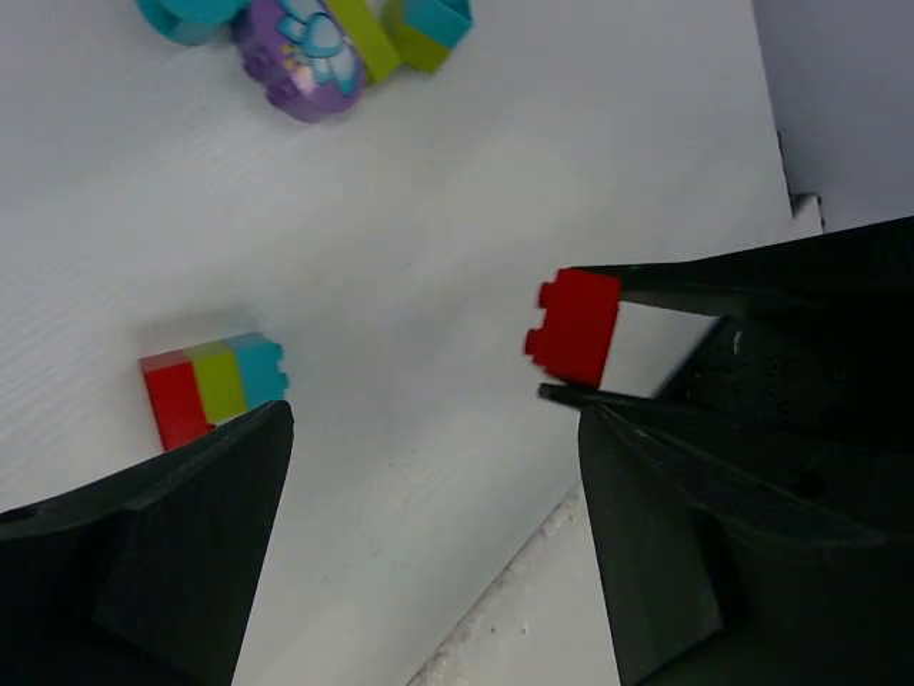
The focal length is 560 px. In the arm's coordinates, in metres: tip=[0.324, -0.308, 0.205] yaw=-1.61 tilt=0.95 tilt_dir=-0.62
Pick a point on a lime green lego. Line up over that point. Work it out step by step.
Lime green lego: pixel (217, 372)
Where the gripper would land: (252, 353)
Offset right in the image: about -0.016 m
Offset up in the image: about -0.008 m
Image right, in the arm's axes = (cos(yaw), sin(yaw)) = (cos(-1.61), sin(-1.61)) = (-0.039, -0.999)
Image up, in the arm's axes = (-sin(yaw), cos(yaw)) = (0.999, -0.039)
Move = offset right * image right + offset up * image up = -0.016 * (-0.039, -0.999) + (-0.008) * (0.999, -0.039) = (-0.007, 0.016) m
Goal = tip + move = (0.324, -0.308) + (-0.007, 0.016) = (0.317, -0.292) m
Length of the move = sqrt((-0.007)^2 + 0.016^2) = 0.017 m
Lined up before moving (within 0.02 m)? 0.017 < 0.02, so yes
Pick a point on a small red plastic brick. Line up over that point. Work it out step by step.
Small red plastic brick: pixel (569, 346)
Where the gripper would land: (252, 353)
Offset right in the image: about 0.045 m
Offset up in the image: about 0.017 m
Image right, in the arm's axes = (cos(yaw), sin(yaw)) = (cos(-1.61), sin(-1.61)) = (-0.039, -0.999)
Image up, in the arm's axes = (-sin(yaw), cos(yaw)) = (0.999, -0.039)
Move = offset right * image right + offset up * image up = 0.045 * (-0.039, -0.999) + 0.017 * (0.999, -0.039) = (0.015, -0.046) m
Goal = tip + move = (0.324, -0.308) + (0.015, -0.046) = (0.339, -0.354) m
Length of the move = sqrt(0.015^2 + (-0.046)^2) = 0.048 m
Lined up before moving (within 0.02 m)? 0.048 >= 0.02, so no
